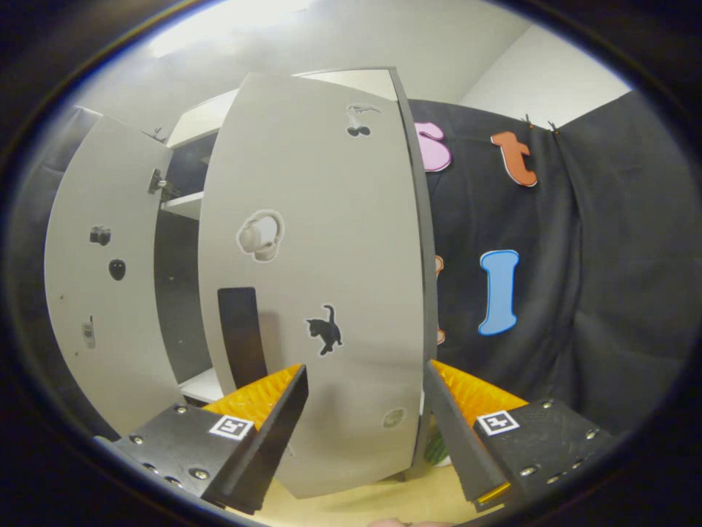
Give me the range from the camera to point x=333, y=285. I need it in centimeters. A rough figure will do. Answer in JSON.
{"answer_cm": 25}

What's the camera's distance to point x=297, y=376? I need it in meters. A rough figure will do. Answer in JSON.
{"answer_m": 0.13}

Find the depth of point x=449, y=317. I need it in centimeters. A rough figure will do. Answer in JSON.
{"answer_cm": 66}

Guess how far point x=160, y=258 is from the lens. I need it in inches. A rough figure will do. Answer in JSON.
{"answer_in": 15}

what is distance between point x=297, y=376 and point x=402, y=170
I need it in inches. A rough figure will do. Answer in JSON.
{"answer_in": 12}

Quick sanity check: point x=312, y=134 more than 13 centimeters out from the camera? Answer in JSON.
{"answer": true}

